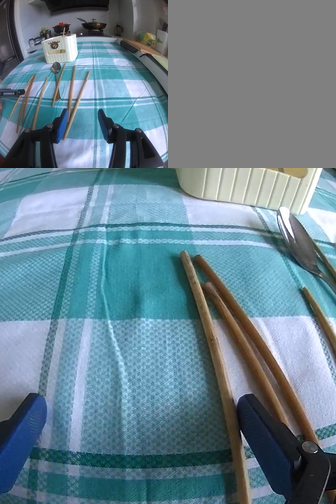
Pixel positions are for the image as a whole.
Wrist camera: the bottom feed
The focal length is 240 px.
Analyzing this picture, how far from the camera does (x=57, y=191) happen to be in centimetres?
22.0

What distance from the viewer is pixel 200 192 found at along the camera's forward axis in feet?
0.703

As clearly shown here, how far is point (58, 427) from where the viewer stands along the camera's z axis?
104 millimetres

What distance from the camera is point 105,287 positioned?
15.1 centimetres

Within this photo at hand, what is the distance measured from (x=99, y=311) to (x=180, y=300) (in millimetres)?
50

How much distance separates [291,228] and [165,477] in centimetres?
20.9

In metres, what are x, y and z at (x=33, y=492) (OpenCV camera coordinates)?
(-0.063, 0.078, 0.085)

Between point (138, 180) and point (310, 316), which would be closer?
point (310, 316)

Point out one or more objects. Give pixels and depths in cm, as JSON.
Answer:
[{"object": "metal spoon", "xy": [300, 247], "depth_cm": 17.5}, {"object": "teal checked tablecloth", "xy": [64, 306], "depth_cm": 14.0}]

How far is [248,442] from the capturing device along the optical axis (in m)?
0.100

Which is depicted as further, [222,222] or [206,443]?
[222,222]

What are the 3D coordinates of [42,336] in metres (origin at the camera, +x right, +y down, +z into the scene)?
(-0.074, 0.001, 0.128)

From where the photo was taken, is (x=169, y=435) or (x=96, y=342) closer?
(x=169, y=435)

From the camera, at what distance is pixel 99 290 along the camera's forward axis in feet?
0.490

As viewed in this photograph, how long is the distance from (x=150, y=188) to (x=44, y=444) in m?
0.255

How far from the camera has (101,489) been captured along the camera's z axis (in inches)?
3.62

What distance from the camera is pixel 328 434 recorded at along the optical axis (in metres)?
0.110

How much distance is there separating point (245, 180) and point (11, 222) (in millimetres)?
245
